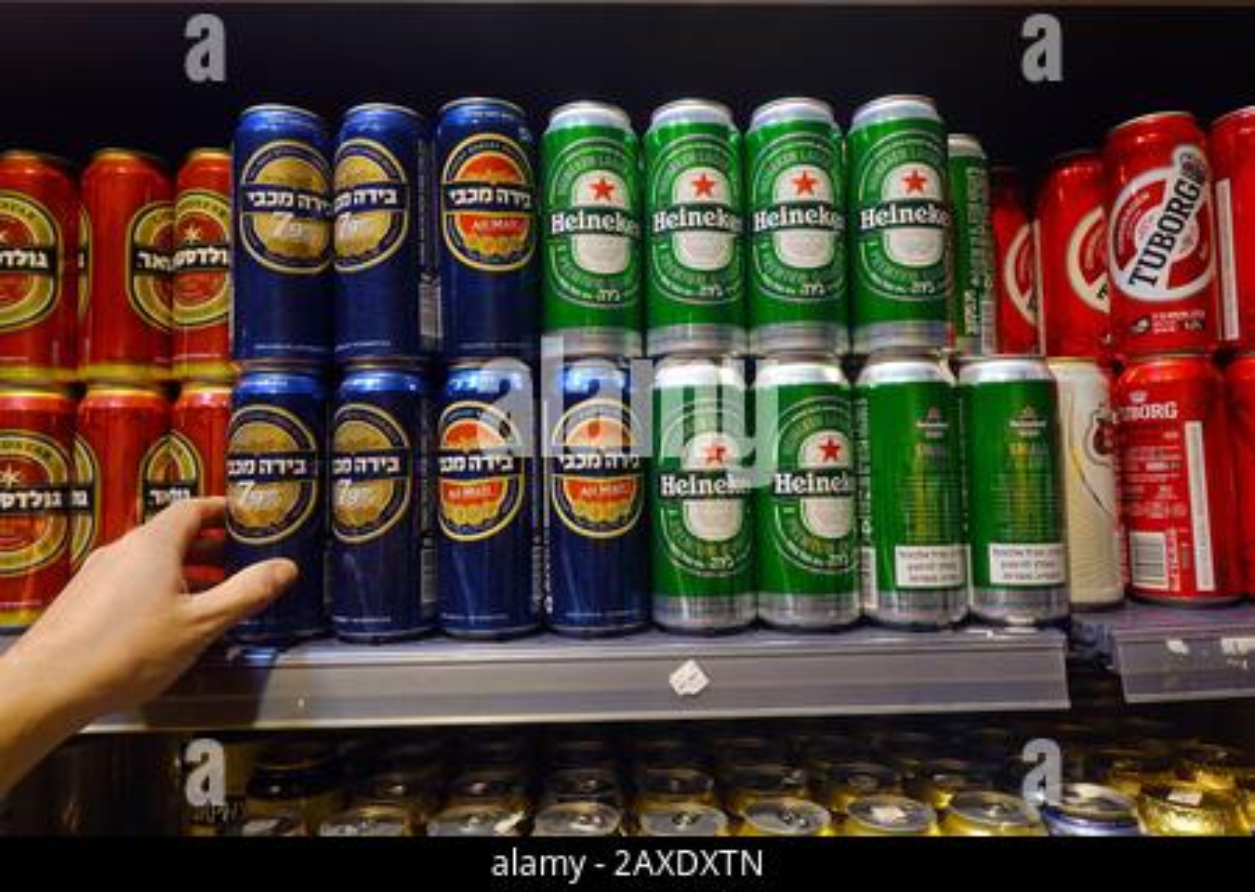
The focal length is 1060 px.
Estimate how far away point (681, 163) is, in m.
0.67
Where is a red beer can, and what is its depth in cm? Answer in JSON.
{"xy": [1178, 480], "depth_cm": 69.4}
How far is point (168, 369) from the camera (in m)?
0.71
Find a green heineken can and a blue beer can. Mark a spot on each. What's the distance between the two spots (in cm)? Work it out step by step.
Green heineken can: at (701, 497), depth ~ 64.9 cm
Blue beer can: at (595, 500), depth ~ 64.8 cm
Offset in the image plane ~ 6.5 cm
Depth offset = 64.9 - 64.8 = 0.1 cm
Straight-line distance = sqrt(offset in the image plane**2 + depth offset**2) = sqrt(6.5**2 + 0.1**2) = 6.5 cm
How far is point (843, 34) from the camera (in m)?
0.82
